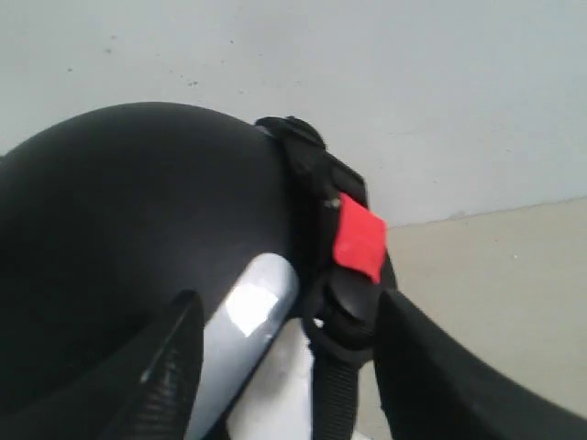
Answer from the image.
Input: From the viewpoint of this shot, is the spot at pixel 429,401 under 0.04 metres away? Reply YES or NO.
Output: NO
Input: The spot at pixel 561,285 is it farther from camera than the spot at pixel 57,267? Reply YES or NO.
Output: YES
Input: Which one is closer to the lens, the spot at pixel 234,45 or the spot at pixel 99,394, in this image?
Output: The spot at pixel 99,394
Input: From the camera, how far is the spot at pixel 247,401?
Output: 0.143 metres
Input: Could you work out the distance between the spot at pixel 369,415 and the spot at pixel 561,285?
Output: 0.256 metres
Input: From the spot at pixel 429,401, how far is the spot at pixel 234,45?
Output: 0.585 metres
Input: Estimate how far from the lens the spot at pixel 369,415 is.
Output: 0.485 metres
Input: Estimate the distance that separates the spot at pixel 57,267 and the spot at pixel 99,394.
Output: 0.083 metres
